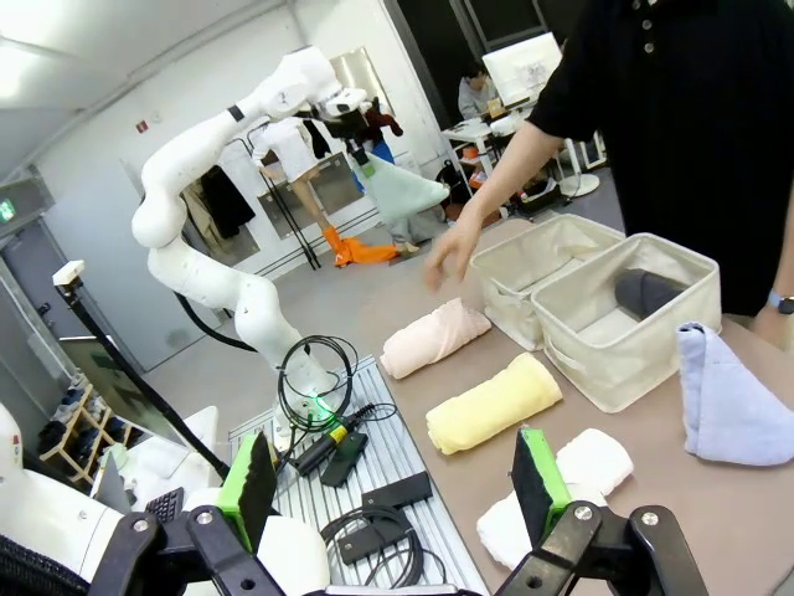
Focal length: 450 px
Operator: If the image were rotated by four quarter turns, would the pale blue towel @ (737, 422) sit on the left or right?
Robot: right
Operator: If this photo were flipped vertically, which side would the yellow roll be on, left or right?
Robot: right
